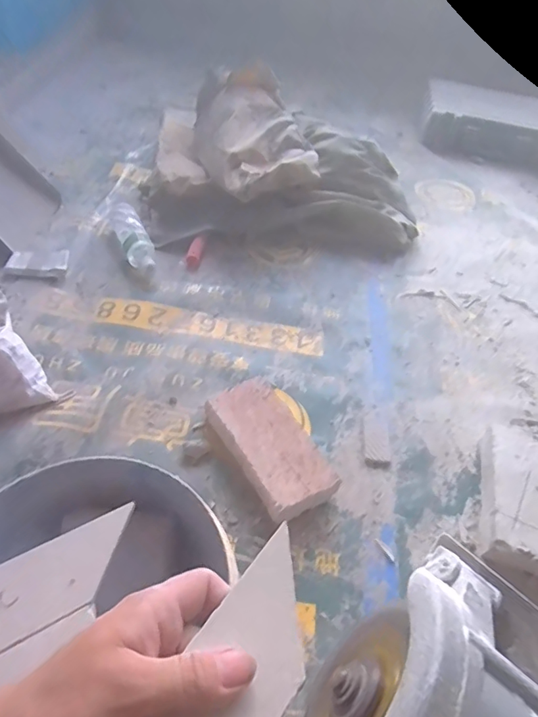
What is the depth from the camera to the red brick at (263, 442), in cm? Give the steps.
Edge pixels: (230, 388), (312, 508)
True size parallel to the image plane ≈ 21.7 cm
Size in the image = sqrt((312 - 230)^2 + (508 - 388)^2) = 145 px
Focal length ≈ 490 px
Depth = focal length * true size / size in the image = 490 * 21.7 / 145 = 73.3 cm
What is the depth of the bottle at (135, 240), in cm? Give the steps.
Edge pixels: (116, 204), (147, 268)
True size parallel to the image plane ≈ 15.1 cm
Size in the image = sqrt((147 - 116)^2 + (268 - 204)^2) = 71 px
Depth = focal length * true size / size in the image = 490 * 15.1 / 71 = 104.2 cm
